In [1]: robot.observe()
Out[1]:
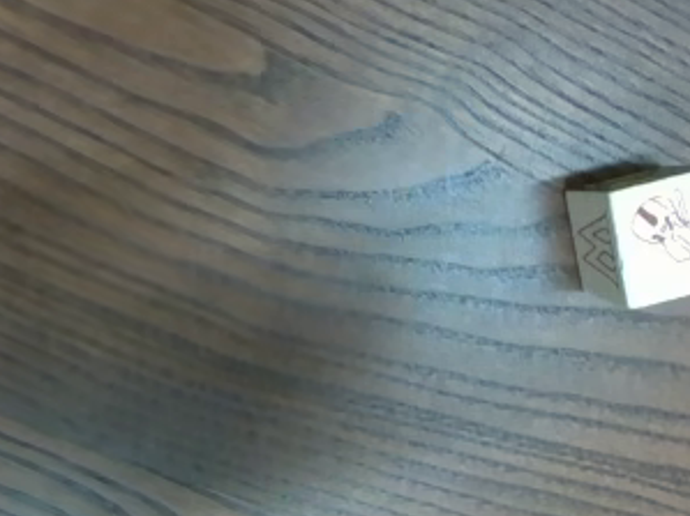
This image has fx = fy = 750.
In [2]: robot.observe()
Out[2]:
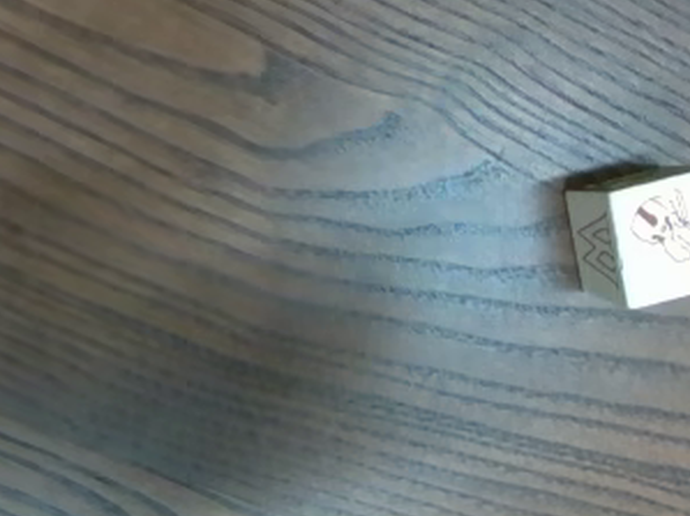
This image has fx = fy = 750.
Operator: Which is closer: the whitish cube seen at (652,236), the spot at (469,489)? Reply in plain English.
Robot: Out of the whitish cube seen at (652,236) and the spot at (469,489), closest to the camera is the whitish cube seen at (652,236).
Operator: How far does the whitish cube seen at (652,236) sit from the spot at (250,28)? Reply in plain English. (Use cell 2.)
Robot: Taking depth into account, the spot at (250,28) and the whitish cube seen at (652,236) are 11.8 centimetres apart.
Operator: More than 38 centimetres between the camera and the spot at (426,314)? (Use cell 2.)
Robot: No
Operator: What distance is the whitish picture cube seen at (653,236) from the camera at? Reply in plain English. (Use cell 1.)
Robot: The camera depth at the whitish picture cube seen at (653,236) is 19.0 centimetres.
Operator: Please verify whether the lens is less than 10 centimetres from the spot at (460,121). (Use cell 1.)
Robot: No
